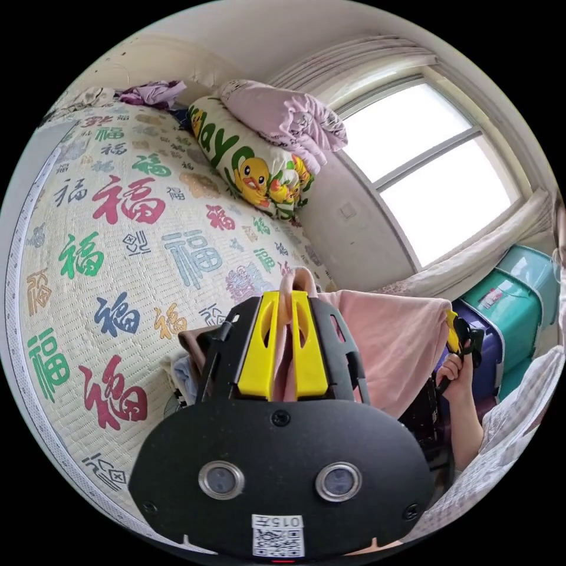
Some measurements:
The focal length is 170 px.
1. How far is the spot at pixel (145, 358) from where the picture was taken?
Its depth is about 22.1 cm.
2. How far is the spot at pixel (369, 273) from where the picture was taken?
Its depth is about 111.2 cm.
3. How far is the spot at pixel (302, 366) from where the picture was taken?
Its depth is about 6.9 cm.
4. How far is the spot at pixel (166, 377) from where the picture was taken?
Its depth is about 23.5 cm.
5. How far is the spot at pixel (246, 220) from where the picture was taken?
Its depth is about 70.4 cm.
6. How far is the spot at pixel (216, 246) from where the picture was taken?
Its depth is about 49.1 cm.
